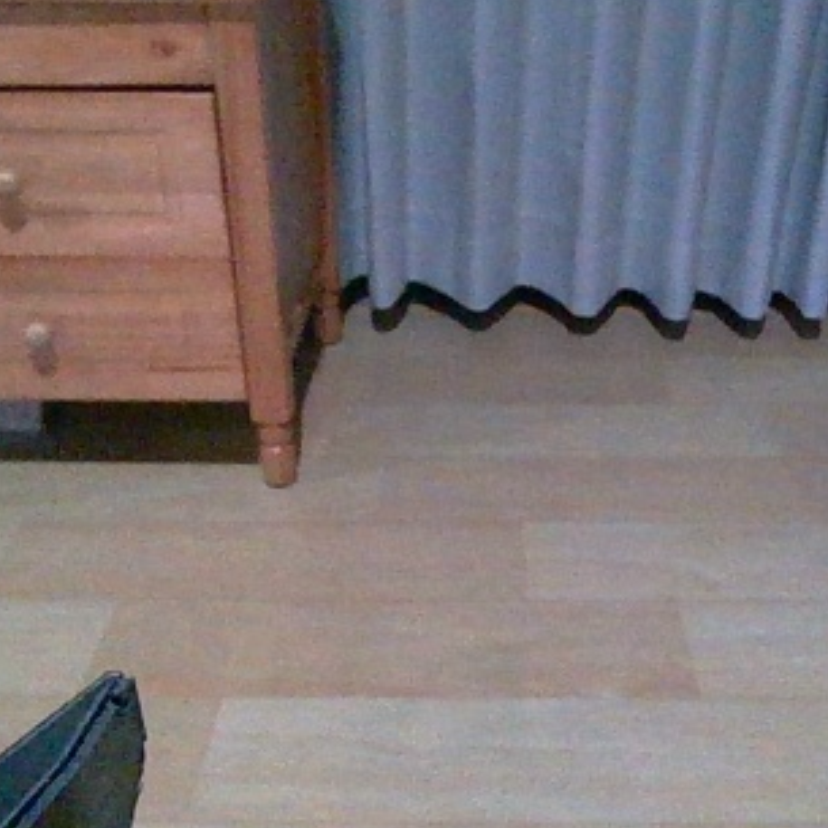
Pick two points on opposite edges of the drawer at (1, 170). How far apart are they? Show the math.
Physical size: about 13.8 cm
Edges: (1, 93), (1, 253)
Apparent size = 253 - 93 = 160 px
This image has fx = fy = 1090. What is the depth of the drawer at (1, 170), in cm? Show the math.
Distance = focal length * physical size / apparent size = 1090 * 13.8 / 160 = 94.0 cm
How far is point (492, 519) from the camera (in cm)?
110.8
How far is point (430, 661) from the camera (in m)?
0.926
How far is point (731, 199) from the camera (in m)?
1.353
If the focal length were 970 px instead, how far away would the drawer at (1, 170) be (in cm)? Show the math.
Distance = focal length * physical size / apparent size = 970 * 13.8 / 160 = 83.7 cm
